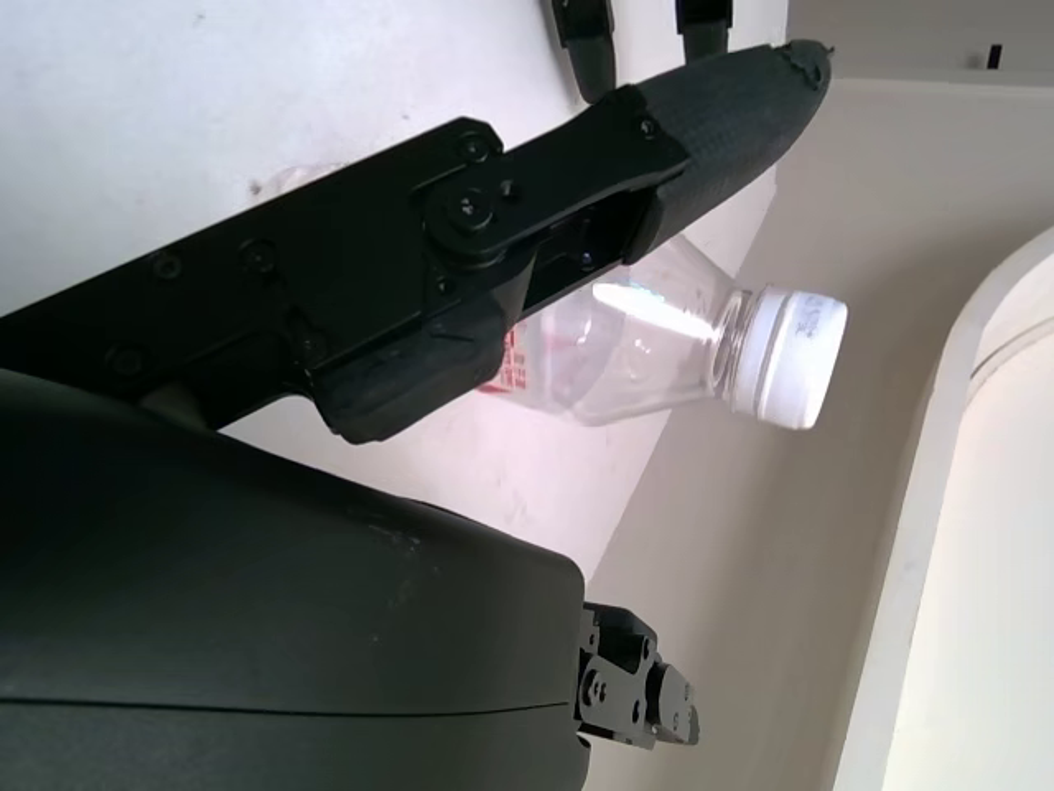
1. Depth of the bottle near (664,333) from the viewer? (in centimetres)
Approximately 15.2 centimetres
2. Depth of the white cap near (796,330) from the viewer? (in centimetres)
Approximately 14.2 centimetres
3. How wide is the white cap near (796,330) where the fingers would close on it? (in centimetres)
Approximately 2.0 centimetres
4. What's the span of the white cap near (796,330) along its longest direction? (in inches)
Approximately 1.2 inches
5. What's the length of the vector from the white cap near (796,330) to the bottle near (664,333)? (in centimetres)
Approximately 2.9 centimetres
